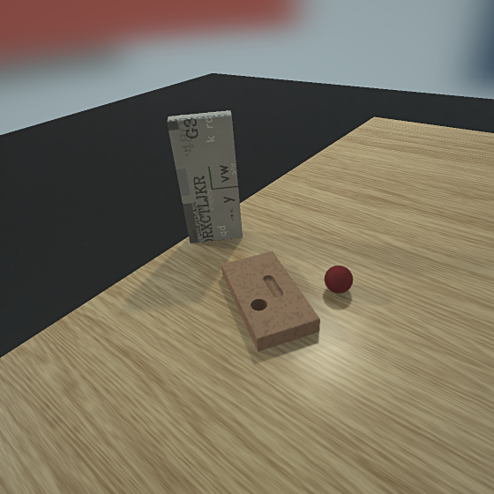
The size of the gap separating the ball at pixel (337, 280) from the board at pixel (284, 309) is 3.0 cm.
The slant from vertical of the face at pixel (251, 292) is 90 deg.
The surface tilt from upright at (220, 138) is 0 deg.
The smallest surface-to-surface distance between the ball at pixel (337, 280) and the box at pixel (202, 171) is 13.1 cm.
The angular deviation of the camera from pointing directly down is 55 deg.
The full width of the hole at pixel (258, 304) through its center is 1.6 cm.
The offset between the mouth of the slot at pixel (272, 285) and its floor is 0.4 cm.
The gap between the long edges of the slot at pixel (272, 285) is 1.1 cm.
